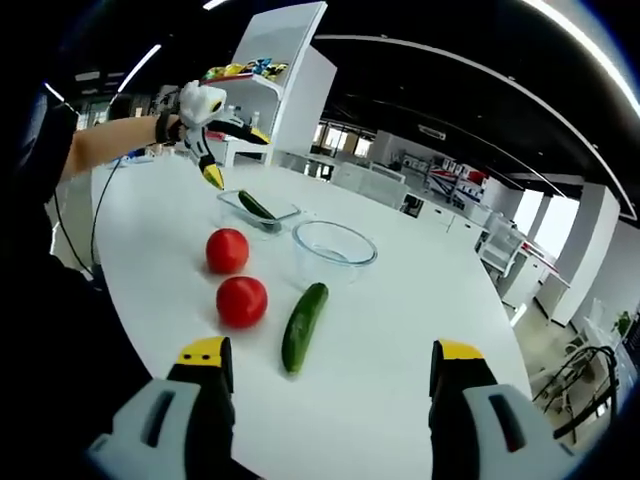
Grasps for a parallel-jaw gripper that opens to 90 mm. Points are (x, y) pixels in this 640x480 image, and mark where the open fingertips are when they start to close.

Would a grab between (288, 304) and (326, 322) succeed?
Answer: Yes

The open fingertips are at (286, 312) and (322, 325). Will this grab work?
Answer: Yes

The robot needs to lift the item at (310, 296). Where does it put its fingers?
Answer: [[282, 317], [321, 332]]

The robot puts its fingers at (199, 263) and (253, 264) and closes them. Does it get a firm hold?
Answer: No

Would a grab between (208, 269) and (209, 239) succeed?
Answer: No

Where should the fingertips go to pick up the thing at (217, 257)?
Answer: [[201, 250], [252, 250]]

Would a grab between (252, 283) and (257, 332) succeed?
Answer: Yes

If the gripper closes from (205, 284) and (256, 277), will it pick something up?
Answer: No

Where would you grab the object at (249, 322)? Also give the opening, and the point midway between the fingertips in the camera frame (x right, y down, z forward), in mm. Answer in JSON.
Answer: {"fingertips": [[209, 298], [274, 304]], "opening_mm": 87, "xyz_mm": [-117, 77, 241]}

